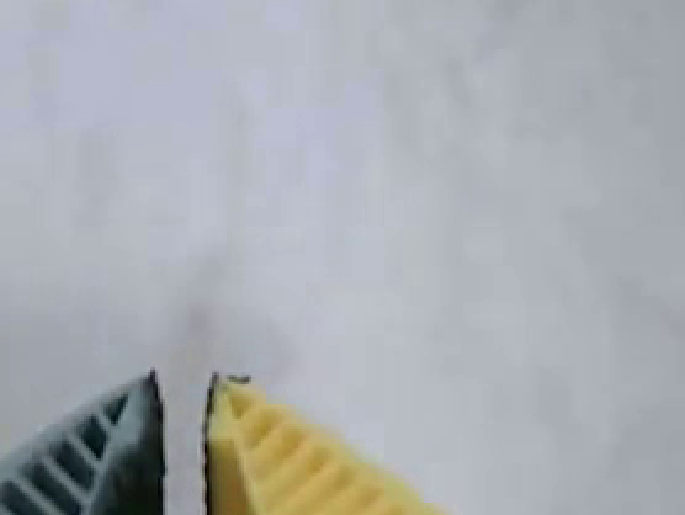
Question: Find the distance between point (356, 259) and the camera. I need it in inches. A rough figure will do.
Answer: 7 inches.

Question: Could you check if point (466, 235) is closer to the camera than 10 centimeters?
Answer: Nope.

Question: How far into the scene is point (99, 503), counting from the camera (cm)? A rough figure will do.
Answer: 11 centimeters.

